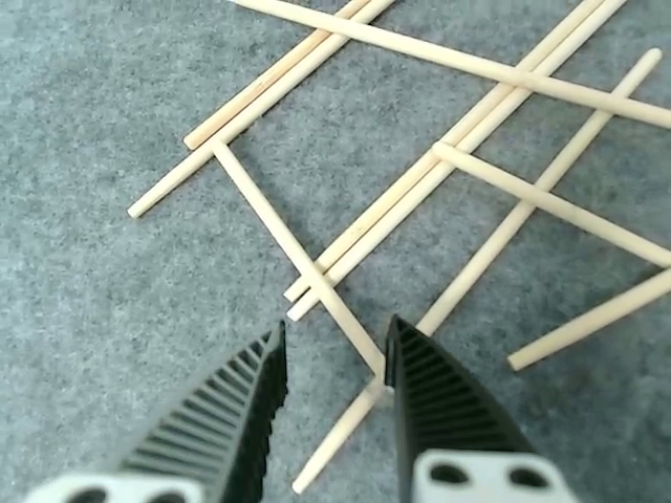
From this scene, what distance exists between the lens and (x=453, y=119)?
17.7 cm

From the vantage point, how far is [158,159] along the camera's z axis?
0.19 meters

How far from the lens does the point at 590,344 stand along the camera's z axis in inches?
5.95

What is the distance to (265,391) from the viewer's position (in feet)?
0.35

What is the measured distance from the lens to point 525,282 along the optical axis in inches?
6.26

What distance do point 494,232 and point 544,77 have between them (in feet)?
0.20

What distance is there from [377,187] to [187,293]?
80mm

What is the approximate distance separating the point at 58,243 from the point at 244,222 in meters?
0.07

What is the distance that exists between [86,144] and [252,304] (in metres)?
0.10

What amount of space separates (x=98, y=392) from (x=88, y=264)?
0.157ft

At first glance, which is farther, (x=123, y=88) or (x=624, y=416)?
(x=123, y=88)

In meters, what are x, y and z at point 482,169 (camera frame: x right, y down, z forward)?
(0.052, -0.029, 0.167)

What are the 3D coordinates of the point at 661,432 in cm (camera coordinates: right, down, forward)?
(9.9, 5.4, 14.2)

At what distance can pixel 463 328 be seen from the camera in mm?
158

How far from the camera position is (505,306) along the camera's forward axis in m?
0.16

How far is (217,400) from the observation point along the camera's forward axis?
0.10m

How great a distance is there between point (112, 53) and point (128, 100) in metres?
0.03

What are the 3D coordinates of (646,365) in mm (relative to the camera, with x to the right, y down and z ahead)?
(97, 35, 148)

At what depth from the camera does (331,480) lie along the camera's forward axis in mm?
152
